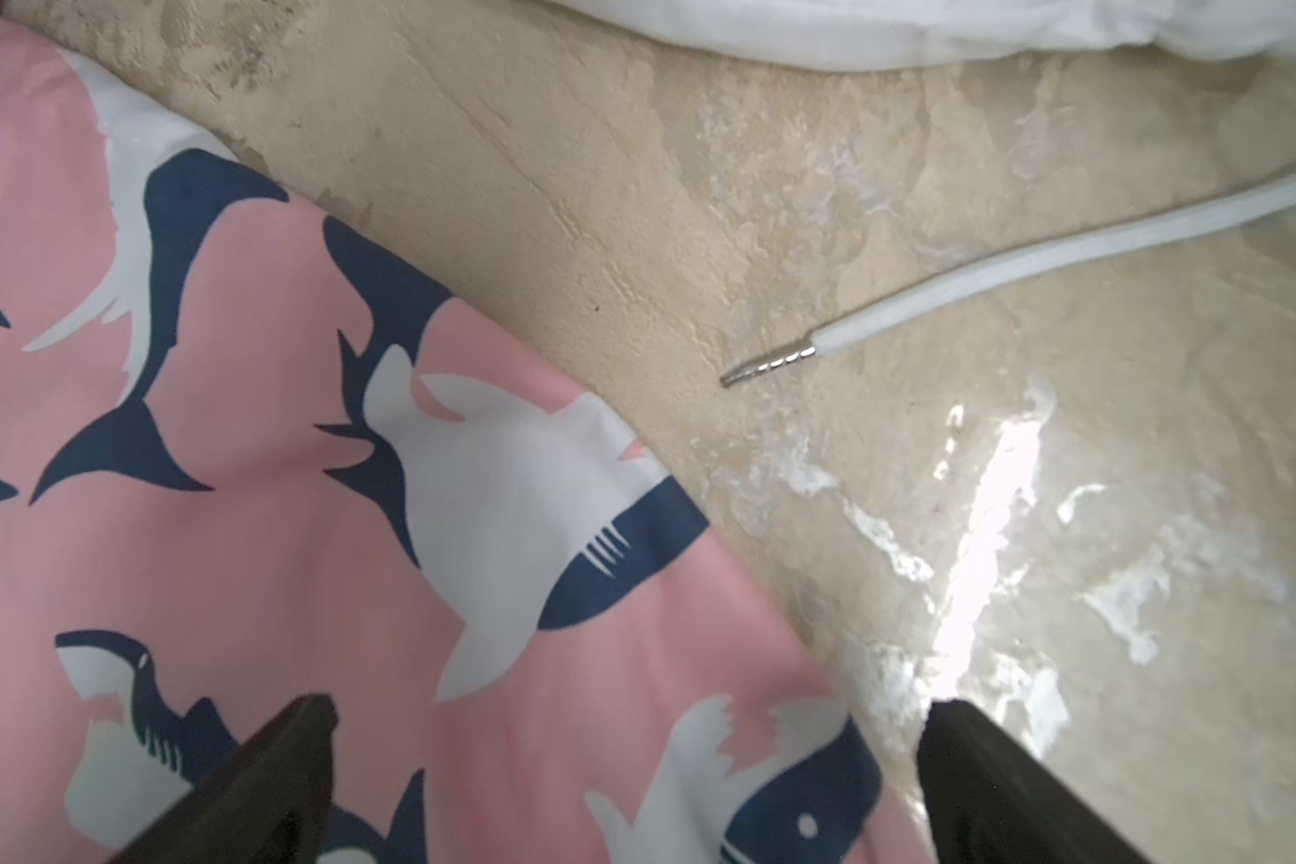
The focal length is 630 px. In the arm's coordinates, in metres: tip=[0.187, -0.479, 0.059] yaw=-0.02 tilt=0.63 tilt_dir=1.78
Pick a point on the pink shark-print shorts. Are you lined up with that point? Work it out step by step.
Pink shark-print shorts: pixel (170, 473)
Spot straight below the gripper: (677, 653)
Gap right in the image ~ -0.128 m
Gap up in the image ~ 0.036 m
Image right, in the arm's axes = (cos(yaw), sin(yaw)) = (cos(-0.02), sin(-0.02)) = (1.000, -0.020)
Image up, in the arm's axes = (-sin(yaw), cos(yaw)) = (0.020, 1.000)
Move = gap right * image right + gap up * image up = -0.128 * (1.000, -0.020) + 0.036 * (0.020, 1.000) = (-0.127, 0.039) m
New position = tip + move = (0.187, -0.479) + (-0.127, 0.039) = (0.060, -0.440) m
Length of the move = sqrt((-0.127)**2 + 0.039**2) = 0.133 m
Lined up (within 0.02 m)? 0.133 >= 0.02, so no
